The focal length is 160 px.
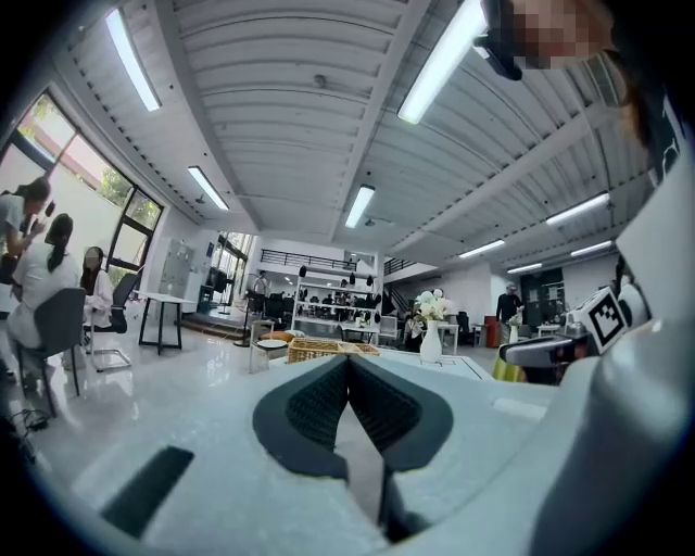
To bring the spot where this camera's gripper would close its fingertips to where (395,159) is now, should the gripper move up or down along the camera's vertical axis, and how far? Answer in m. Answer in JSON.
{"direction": "up", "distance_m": 1.596}

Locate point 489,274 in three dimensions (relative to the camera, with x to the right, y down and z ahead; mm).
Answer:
(4671, -8, 4438)

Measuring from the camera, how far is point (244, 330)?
2.959 metres

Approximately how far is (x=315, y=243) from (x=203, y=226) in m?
3.278

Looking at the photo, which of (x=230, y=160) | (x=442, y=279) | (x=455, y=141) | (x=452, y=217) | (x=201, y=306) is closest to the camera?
(x=455, y=141)

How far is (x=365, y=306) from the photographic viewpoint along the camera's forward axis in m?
3.837

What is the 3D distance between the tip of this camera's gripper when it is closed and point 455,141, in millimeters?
2442

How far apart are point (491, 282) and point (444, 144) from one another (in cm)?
495.3

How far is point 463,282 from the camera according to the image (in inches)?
196.46

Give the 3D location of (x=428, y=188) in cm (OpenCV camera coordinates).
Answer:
(129.4, -138.5, 230.5)

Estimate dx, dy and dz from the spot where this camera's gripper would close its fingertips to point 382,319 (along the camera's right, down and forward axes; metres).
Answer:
(0.831, 1.037, 3.694)

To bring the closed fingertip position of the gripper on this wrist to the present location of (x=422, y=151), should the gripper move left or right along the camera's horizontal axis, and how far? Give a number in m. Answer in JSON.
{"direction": "right", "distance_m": 0.941}

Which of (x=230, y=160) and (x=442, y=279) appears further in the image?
(x=442, y=279)

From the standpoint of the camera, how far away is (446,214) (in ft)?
9.108

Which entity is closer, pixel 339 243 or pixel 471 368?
pixel 471 368

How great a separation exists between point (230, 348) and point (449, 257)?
249.61 inches

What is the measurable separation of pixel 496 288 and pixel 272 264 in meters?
7.415

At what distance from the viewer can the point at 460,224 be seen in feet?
10.041

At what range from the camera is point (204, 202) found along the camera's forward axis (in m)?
2.333

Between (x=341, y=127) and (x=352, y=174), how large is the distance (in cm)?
62.8

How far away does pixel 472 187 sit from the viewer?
2.043 meters

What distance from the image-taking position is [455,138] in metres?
1.375

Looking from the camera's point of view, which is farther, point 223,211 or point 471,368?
point 223,211

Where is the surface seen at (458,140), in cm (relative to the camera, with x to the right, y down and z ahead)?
(131.0, -158.4, 138.9)

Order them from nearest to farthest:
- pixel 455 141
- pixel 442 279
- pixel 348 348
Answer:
pixel 348 348, pixel 455 141, pixel 442 279

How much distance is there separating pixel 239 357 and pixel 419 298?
2822 millimetres

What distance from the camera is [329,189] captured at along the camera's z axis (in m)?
2.636
